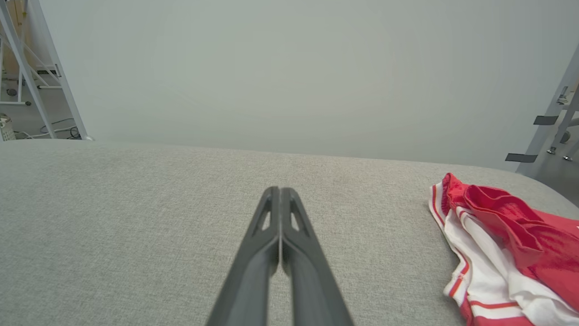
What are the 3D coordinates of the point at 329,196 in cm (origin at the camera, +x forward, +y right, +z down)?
(35.2, 5.1, 4.3)

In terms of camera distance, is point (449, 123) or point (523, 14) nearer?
point (523, 14)

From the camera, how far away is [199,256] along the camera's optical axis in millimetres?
255

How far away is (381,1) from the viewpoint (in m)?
0.532

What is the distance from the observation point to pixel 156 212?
1.009 ft

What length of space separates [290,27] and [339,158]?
305 millimetres

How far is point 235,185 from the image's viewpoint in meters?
0.363

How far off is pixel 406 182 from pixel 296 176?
155 millimetres

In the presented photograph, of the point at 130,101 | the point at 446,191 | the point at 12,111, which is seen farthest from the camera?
the point at 12,111

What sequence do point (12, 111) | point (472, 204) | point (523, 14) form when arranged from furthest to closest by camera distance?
point (12, 111)
point (523, 14)
point (472, 204)

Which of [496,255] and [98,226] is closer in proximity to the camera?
[496,255]

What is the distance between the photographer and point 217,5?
571mm

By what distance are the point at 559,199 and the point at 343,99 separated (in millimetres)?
404

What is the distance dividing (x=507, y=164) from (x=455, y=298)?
23.20 inches

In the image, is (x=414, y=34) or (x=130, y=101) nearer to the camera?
(x=414, y=34)

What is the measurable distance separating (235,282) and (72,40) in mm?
869

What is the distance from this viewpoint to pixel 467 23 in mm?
531

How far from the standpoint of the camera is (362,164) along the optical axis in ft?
1.479

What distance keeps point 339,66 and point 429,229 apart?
1.339ft

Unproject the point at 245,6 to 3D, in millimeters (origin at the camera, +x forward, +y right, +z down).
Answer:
(564, -92, -325)

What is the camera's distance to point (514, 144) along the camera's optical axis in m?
0.635

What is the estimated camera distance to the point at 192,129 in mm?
732

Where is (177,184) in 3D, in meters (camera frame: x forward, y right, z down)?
(0.360, -0.152, 0.030)
